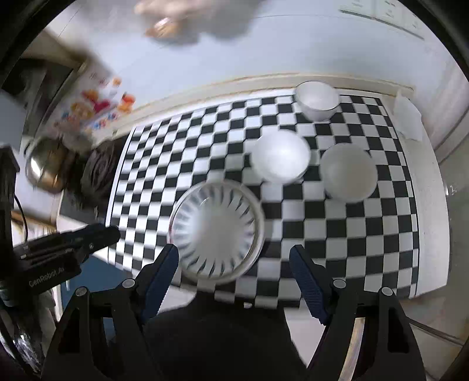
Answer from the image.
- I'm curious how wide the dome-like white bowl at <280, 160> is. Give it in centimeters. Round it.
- about 12 cm
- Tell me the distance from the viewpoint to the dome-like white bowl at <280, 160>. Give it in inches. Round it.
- about 15 in
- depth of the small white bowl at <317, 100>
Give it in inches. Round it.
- about 15 in
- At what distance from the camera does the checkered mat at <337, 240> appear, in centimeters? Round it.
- about 29 cm
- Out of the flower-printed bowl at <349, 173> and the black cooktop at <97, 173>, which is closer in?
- the flower-printed bowl
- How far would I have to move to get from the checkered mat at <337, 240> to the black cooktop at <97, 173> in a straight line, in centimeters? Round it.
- about 84 cm
